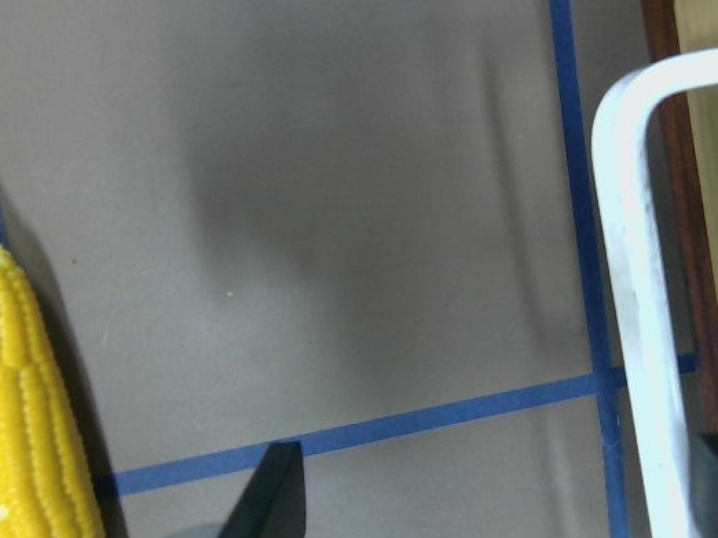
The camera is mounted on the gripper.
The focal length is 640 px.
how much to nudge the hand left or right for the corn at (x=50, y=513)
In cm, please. 14.7 left
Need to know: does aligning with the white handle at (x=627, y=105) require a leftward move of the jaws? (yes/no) No
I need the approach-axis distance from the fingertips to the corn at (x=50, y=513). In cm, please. 5.0
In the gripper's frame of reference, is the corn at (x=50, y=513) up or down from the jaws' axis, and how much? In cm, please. 4.8 down
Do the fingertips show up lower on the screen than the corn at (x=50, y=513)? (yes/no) No
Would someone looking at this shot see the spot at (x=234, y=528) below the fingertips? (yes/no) Yes
